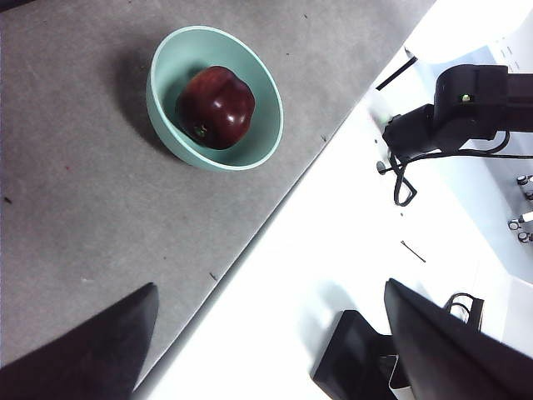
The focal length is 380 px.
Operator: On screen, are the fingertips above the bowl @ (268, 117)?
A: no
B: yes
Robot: A
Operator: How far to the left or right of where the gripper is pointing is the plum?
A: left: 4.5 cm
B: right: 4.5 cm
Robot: A
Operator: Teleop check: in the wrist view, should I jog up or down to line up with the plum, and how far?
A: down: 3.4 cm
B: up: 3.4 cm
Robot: B
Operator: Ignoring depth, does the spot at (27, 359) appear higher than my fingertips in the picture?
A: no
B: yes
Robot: A
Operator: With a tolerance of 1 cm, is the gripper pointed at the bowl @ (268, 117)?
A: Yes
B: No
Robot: B
